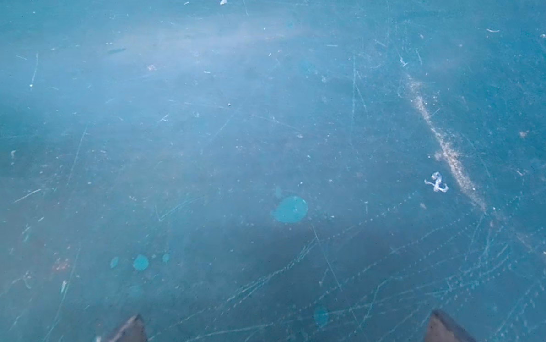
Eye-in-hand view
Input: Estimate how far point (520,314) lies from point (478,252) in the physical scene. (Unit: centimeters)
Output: It's about 3.0 cm.
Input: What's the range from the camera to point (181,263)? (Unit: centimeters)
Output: 16.8 cm, roughly.
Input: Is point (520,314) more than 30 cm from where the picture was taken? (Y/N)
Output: N
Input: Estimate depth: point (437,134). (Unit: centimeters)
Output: About 20.2 cm.
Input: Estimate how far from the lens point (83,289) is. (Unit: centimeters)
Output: The depth is 16.4 cm.
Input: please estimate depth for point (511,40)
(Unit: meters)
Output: 0.247 m or so.
